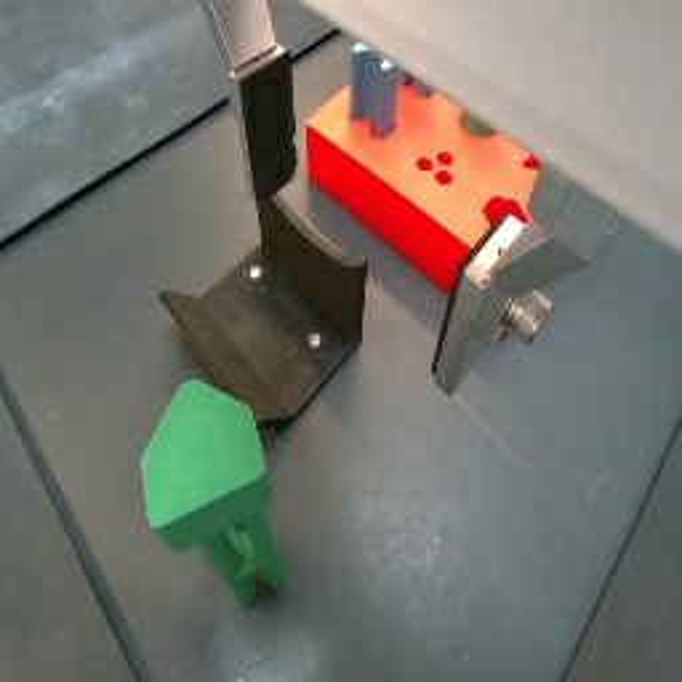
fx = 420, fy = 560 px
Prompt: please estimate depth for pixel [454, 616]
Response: It's about 26 cm away.

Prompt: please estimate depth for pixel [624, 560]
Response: It's about 26 cm away.

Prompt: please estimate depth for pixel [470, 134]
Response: It's about 39 cm away.

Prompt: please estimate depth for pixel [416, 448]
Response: It's about 31 cm away.

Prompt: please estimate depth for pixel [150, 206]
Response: It's about 41 cm away.

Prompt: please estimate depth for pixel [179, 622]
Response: It's about 26 cm away.

